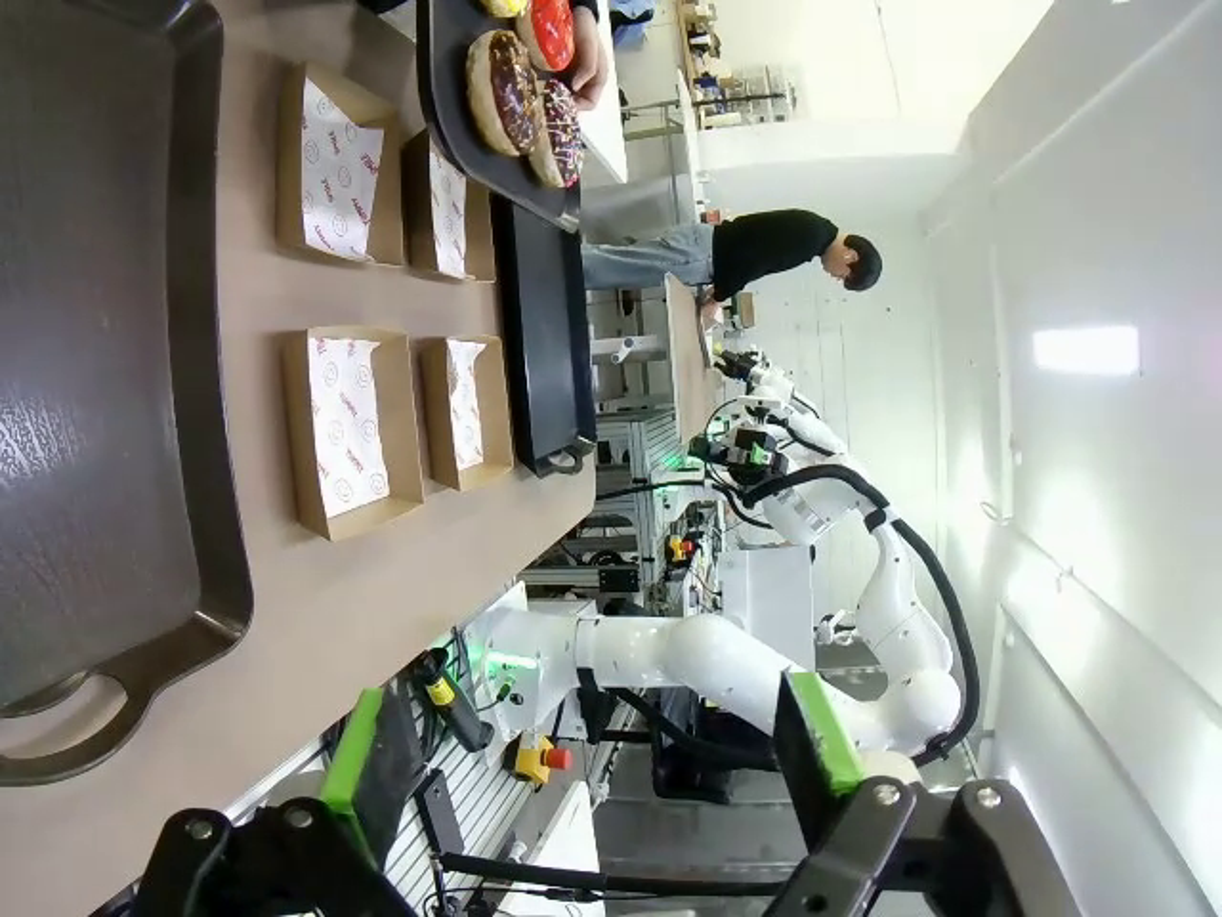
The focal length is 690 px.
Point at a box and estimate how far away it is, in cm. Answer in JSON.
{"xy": [392, 358], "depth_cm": 54.0}
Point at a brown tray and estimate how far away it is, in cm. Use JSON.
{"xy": [125, 574], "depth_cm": 29.4}
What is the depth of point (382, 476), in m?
0.552
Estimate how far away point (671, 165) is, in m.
3.771
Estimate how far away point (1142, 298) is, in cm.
206.0
